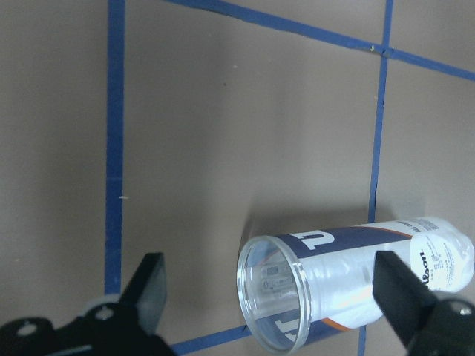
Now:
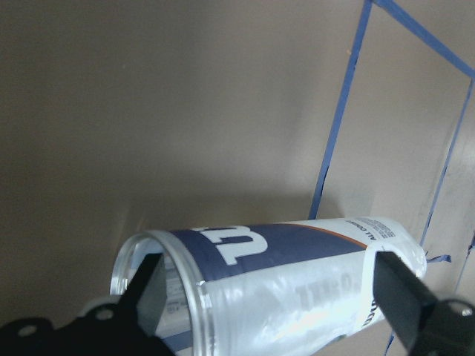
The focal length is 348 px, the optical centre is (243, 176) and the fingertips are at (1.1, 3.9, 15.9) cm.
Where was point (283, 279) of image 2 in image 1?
[348, 257]
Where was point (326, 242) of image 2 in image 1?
[378, 235]
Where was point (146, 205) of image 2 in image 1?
[254, 221]
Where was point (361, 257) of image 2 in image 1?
[407, 243]
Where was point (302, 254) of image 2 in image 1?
[360, 243]
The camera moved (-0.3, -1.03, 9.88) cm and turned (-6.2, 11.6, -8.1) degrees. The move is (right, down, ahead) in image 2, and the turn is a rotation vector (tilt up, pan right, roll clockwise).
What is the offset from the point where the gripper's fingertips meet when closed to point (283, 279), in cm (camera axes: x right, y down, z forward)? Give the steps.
In image 1: (348, 257)
Lens distortion: small
Without the rotation = (348, 257) rotated by (6.2, -11.6, 8.1) degrees = (264, 224)
Parallax in y = 224 - 279 = -55 px
Pixels from centre = 224 - 176 = 48 px
Depth = (focal length · move down - pixels from centre · move ahead) / parallax = (348 · (-1.03) - 48 · 9.88) / (-55) = (-358.44 - 474.24) / (-55) = -832.68 / (-55) = 15.1 cm
Right of the camera = (x - centre x) · depth / focal length = (283 - 243) · 15.1 / 348 = 1.7 cm
Down from the camera = (y - centre y) · depth / focal length = (279 - 176) · 15.1 / 348 = 4.5 cm
Offset = (right, down, depth) - fingertips = (1.7, 4.5, 15.1) - (1.1, 3.9, 15.9) = (0.6, 0.6, -0.8) cm
Between the fingers? yes
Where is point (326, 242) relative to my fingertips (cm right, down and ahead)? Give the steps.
In image 1: (378, 235)
Lens distortion: small
Without the rotation = (378, 235) rotated by (6.2, -11.6, 8.1) degrees = (294, 207)
Parallax in y = 207 - 242 = -35 px
Pixels from centre = 207 - 176 = 31 px
Depth = (focal length · move down - pixels from centre · move ahead) / parallax = (348 · (-1.03) - 31 · 9.88) / (-35) = (-358.44 - 306.28) / (-35) = -664.72 / (-35) = 19.0 cm
Right of the camera = (x - centre x) · depth / focal length = (326 - 243) · 19.0 / 348 = 4.5 cm
Down from the camera = (y - centre y) · depth / focal length = (242 - 176) · 19.0 / 348 = 3.6 cm
Offset = (right, down, depth) - fingertips = (4.5, 3.6, 19.0) - (1.1, 3.9, 15.9) = (3.4, -0.3, 3.1) cm
Between the fingers? no
